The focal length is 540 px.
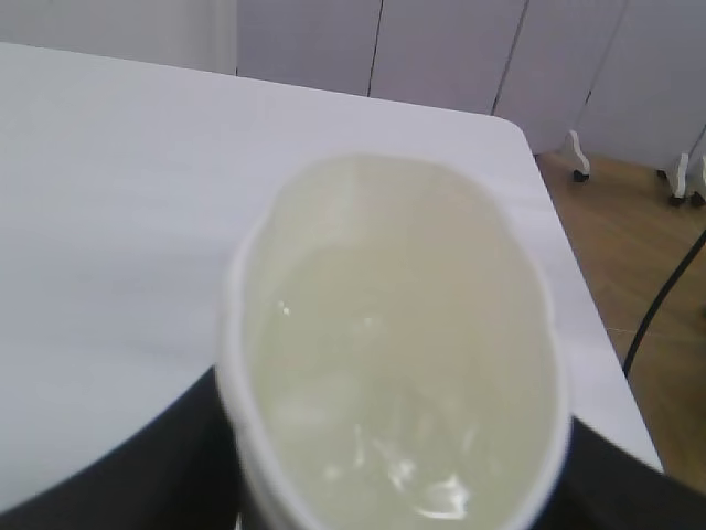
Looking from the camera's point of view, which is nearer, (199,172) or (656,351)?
(199,172)

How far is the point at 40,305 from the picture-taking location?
265mm

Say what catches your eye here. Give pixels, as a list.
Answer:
- wooden floor (651,287)

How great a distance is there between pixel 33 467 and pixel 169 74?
378 mm

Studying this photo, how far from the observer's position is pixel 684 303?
4.541ft

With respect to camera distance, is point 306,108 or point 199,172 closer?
point 199,172

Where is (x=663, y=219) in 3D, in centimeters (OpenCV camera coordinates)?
(96.6, -8.6, 170.5)

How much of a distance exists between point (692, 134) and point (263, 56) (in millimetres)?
1438

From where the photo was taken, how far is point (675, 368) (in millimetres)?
1198

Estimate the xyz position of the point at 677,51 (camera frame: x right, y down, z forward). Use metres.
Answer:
(0.982, -0.591, 1.655)

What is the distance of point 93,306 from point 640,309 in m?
1.37

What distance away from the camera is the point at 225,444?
0.09 meters

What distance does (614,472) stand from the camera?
0.234 feet

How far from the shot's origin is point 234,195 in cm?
36.2

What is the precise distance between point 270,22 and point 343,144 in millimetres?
1136

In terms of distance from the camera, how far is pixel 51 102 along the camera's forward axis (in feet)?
1.38

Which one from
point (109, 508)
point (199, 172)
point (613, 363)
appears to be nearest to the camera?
point (109, 508)

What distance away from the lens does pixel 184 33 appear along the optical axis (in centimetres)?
117.4
